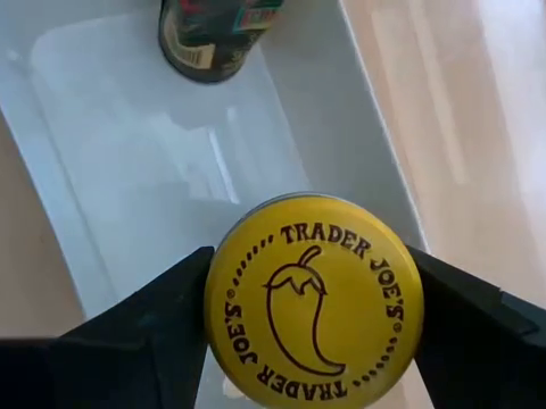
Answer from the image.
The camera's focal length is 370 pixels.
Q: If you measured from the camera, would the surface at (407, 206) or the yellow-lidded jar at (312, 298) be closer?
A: yellow-lidded jar at (312, 298)
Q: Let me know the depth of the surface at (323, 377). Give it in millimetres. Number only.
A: 76
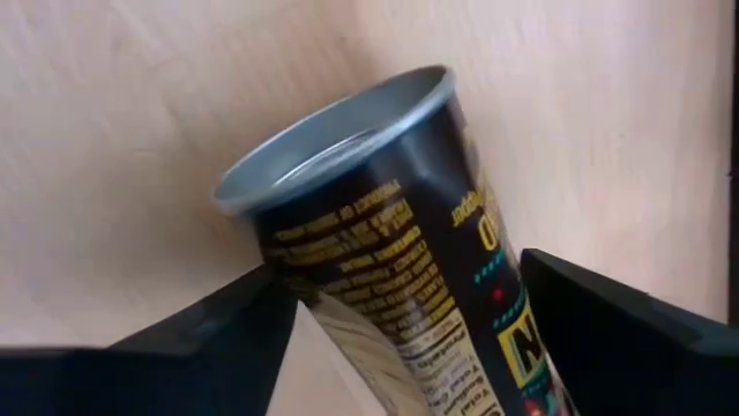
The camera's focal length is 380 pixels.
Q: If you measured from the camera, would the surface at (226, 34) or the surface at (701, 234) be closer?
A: surface at (226, 34)
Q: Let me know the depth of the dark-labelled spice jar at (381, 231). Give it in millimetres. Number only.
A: 67
